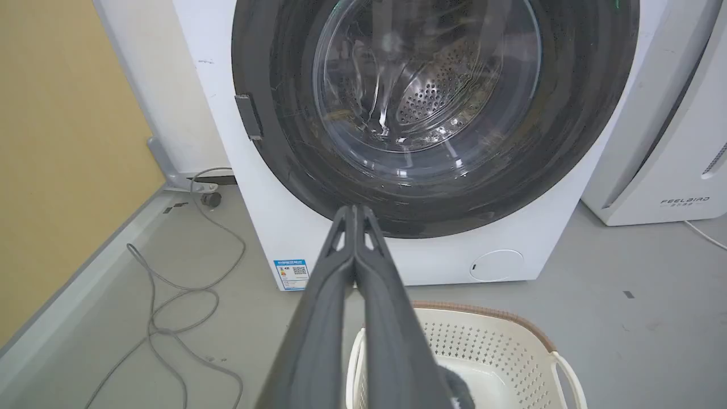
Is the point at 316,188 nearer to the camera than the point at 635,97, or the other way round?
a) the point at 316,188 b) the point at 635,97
a) the point at 316,188

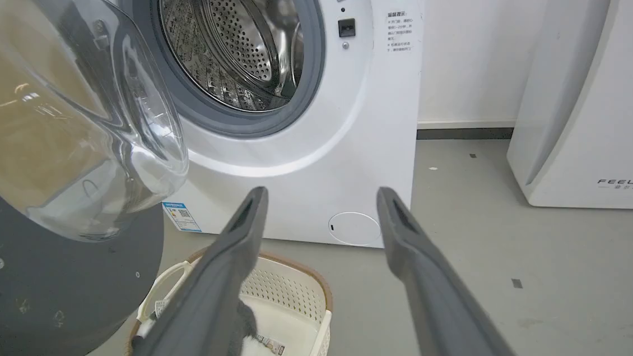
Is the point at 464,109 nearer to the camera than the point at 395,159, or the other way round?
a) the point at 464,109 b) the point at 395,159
b) the point at 395,159

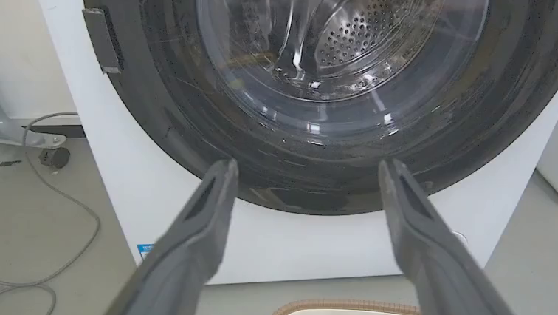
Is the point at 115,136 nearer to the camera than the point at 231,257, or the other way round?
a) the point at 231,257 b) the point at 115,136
b) the point at 115,136

